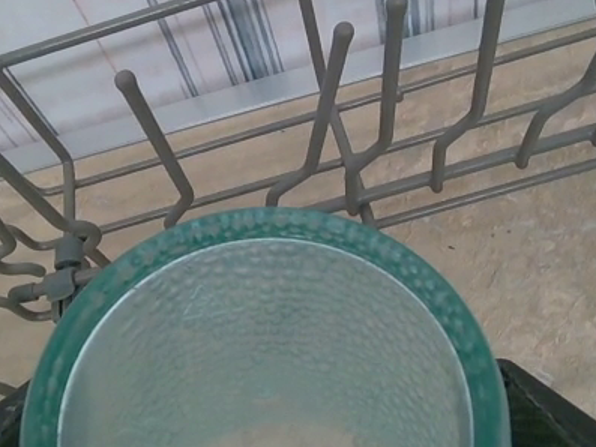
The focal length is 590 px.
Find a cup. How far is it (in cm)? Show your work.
Pixel: (260, 347)
Edges: (32, 381), (502, 381)
Size in pixels = 502 - 32 = 470 px
Actual size: about 5.7 cm
Depth = focal length * actual size / size in pixels = 590 * 5.7 / 470 = 7.2 cm
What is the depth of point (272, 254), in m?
0.08
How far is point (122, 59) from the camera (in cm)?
31.0
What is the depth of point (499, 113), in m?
0.25
